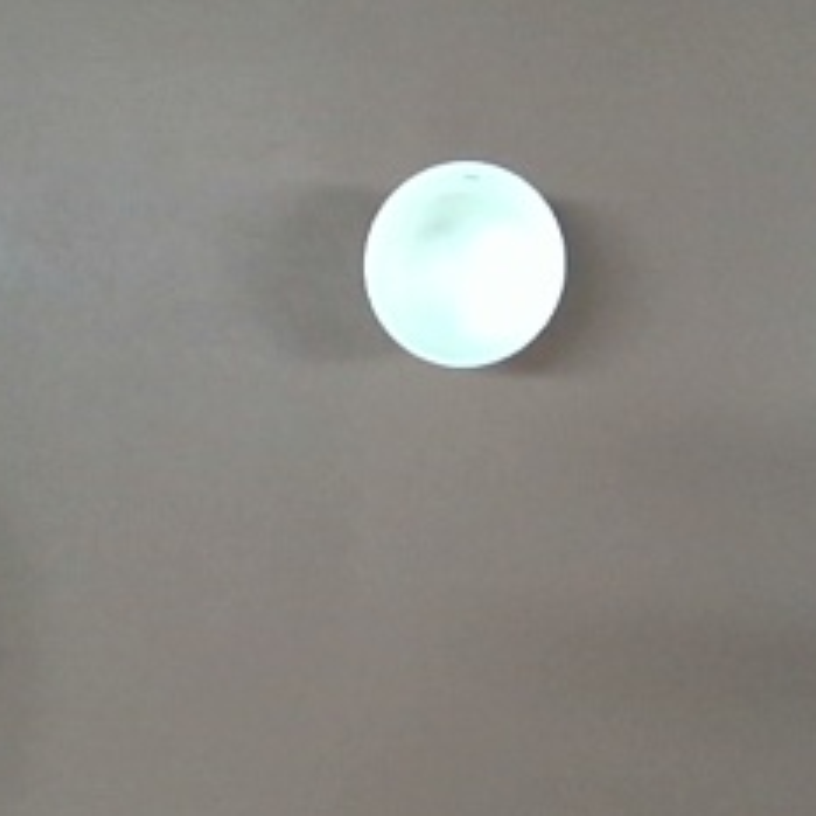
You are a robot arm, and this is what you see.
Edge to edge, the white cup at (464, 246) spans 7.7 centimeters.
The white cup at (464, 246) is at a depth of 53.0 centimeters.
